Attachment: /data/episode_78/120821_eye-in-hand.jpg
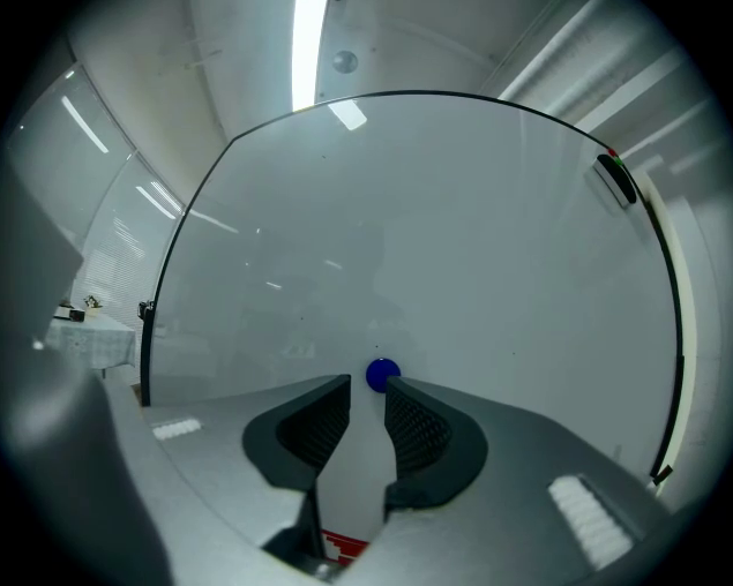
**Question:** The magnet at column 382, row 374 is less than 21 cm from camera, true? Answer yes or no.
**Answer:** yes

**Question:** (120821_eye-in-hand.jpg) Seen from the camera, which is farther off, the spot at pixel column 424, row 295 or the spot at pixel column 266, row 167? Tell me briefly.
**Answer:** That would be the spot at pixel column 266, row 167.

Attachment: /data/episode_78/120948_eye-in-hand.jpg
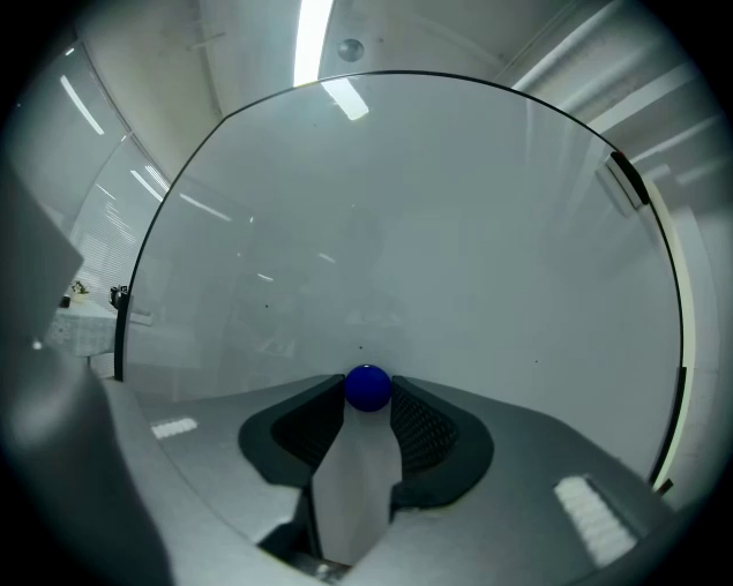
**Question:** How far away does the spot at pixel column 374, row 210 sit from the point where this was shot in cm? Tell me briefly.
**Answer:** The depth is 13.7 cm.

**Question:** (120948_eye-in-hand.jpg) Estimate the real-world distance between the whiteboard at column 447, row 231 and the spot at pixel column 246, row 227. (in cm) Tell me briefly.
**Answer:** 19.5 cm

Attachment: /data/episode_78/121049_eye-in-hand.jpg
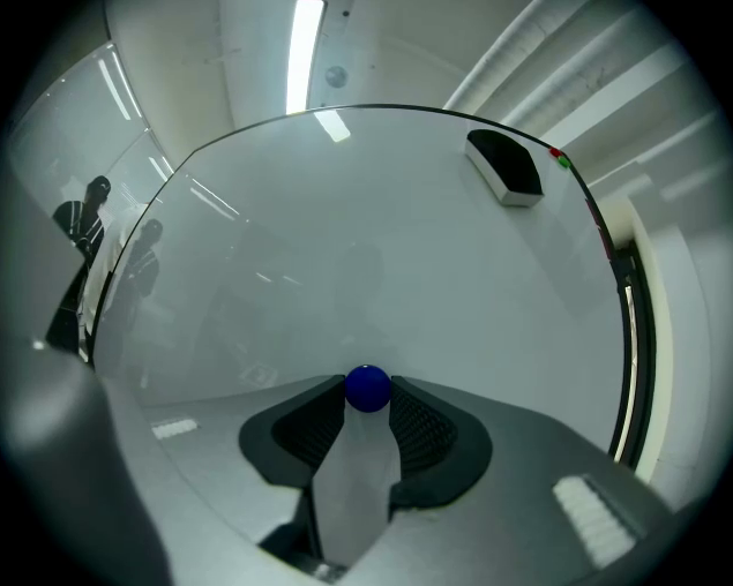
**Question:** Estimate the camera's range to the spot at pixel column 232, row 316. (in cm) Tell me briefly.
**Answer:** I'd estimate 13.4 cm.

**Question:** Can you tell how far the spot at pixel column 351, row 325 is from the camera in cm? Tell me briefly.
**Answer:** The camera is 12.2 cm from the spot at pixel column 351, row 325.

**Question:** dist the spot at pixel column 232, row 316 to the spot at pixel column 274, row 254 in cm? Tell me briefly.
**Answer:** I get 6.9 cm.

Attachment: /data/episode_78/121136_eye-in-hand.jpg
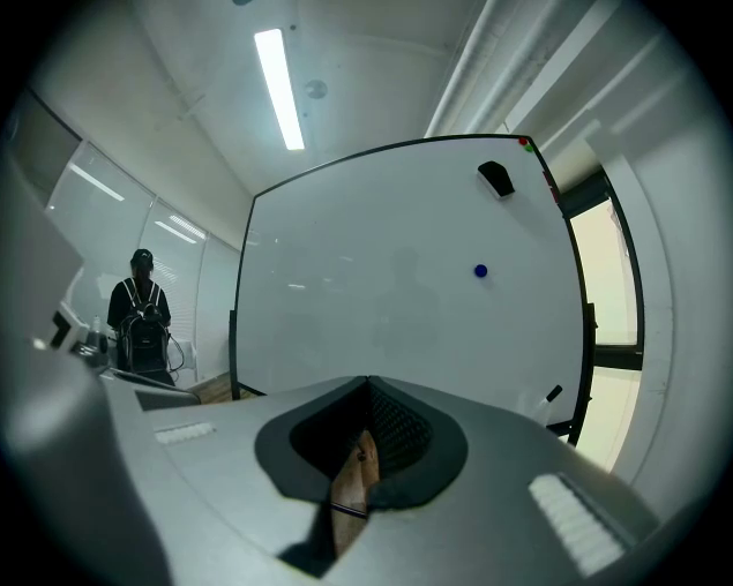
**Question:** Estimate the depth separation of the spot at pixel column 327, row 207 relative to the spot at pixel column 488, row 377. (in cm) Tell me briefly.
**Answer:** It's 22.3 cm farther away.

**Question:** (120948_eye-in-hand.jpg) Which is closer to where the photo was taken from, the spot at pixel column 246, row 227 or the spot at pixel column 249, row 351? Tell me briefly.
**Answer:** The spot at pixel column 249, row 351 is nearer the lens.

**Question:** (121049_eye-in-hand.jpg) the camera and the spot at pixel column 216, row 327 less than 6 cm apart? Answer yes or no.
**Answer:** no

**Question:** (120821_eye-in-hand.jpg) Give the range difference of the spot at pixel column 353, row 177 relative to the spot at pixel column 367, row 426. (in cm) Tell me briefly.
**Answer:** The gap is 7.1 cm.

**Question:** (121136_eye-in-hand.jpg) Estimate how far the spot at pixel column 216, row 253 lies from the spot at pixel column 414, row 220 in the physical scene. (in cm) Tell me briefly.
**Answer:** 356.7 cm or so.

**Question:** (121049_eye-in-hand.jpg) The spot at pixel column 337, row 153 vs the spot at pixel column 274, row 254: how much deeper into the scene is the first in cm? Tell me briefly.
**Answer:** by 4.9 cm

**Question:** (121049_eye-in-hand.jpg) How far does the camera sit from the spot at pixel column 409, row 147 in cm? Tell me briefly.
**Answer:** The depth is 19.2 cm.

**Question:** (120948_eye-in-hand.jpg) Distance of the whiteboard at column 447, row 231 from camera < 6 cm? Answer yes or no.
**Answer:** no

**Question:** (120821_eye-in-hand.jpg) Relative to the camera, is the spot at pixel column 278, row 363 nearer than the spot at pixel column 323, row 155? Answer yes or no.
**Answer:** yes

